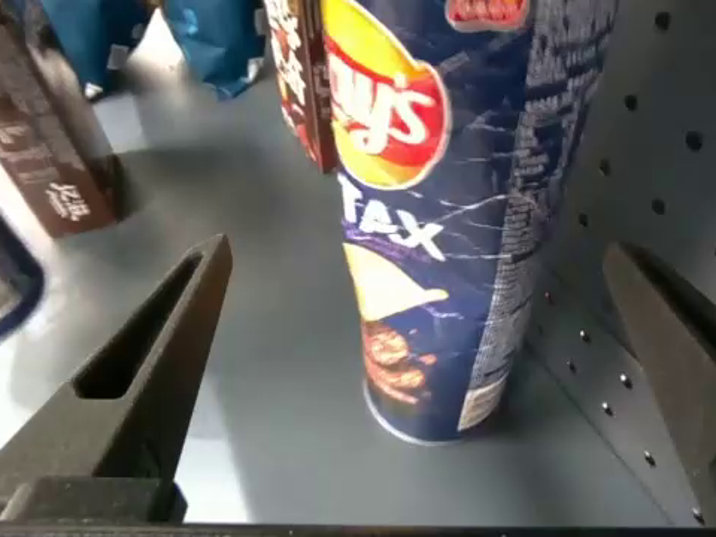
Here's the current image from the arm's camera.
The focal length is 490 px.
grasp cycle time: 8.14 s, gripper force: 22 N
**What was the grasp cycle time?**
8.14 s

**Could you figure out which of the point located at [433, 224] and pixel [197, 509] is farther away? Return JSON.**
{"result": "pixel [197, 509]"}

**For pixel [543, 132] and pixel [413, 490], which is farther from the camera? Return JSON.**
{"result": "pixel [413, 490]"}

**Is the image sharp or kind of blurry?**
Somewhat blurry

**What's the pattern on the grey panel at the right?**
Rows of small round holes

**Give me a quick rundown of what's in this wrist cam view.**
A dark blue Lay's canister stands upright on a grey shelf, between two dark gripper fingers. Brown boxes and blue packages sit further back on the left. A grey panel with rows of holes runs along the right side.

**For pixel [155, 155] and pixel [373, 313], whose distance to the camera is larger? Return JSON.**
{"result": "pixel [155, 155]"}

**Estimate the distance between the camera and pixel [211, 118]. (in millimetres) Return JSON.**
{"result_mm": 439}

